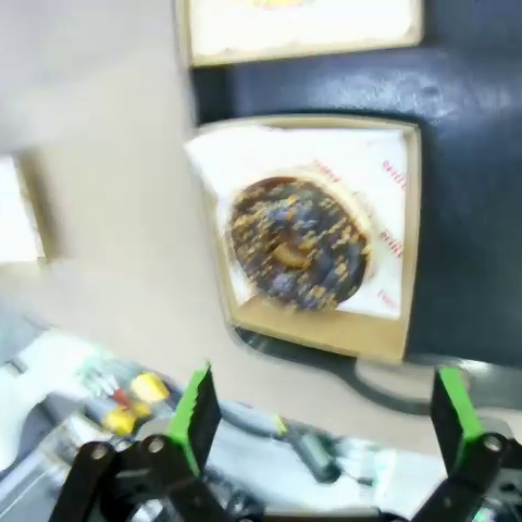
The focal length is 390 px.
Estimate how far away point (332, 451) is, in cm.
57.0
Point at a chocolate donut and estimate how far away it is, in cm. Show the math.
Position in the image: (301, 249)
Edges: (245, 189), (348, 297)
Span in the image = √((348 - 245)² + (297 - 189)²) = 149 px
True span ≈ 8.8 cm
Depth = focal length × true span / span in the image = 390 × 8.8 / 149 = 23.0 cm
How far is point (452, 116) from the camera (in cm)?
19.5
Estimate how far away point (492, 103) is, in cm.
18.4
